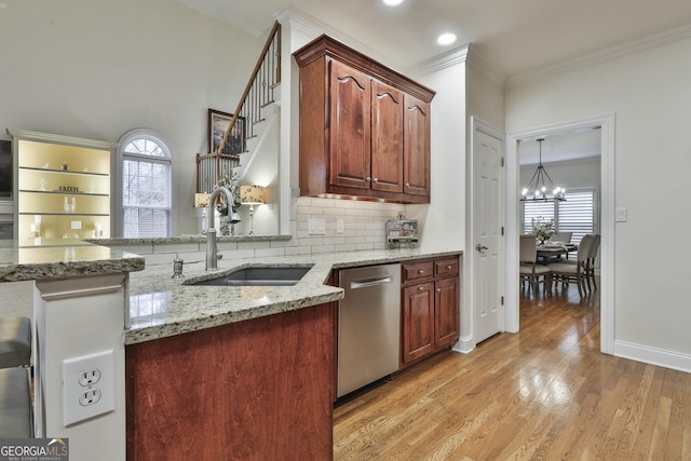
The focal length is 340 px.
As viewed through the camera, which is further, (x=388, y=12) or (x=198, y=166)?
(x=198, y=166)

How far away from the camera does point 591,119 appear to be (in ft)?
10.2

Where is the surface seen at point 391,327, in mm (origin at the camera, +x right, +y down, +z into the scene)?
(328, 694, 2414)

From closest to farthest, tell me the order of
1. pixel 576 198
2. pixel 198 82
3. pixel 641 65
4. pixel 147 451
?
pixel 147 451 → pixel 641 65 → pixel 198 82 → pixel 576 198

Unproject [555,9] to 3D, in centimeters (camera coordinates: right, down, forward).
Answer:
(156, -164, 251)

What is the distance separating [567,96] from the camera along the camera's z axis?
329 centimetres

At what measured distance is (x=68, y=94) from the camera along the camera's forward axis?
4234 mm

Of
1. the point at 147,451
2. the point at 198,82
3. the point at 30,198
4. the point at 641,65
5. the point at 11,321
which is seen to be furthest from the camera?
the point at 198,82

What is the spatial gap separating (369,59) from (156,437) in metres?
2.69

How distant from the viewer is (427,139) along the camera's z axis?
329cm

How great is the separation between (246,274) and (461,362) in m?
1.96

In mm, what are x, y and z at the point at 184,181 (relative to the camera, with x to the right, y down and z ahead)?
(-2490, -750, 5215)

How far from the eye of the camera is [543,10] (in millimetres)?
2520

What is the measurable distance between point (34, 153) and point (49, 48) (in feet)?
4.42

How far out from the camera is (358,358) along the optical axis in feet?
7.23

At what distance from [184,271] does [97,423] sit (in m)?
1.11

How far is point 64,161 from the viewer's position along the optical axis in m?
4.07

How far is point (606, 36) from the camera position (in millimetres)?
2850

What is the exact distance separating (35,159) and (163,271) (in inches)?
140

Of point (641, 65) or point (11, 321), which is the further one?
point (641, 65)

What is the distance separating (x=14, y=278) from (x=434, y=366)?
2736 mm

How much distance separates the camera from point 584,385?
242cm

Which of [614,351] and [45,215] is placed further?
[45,215]
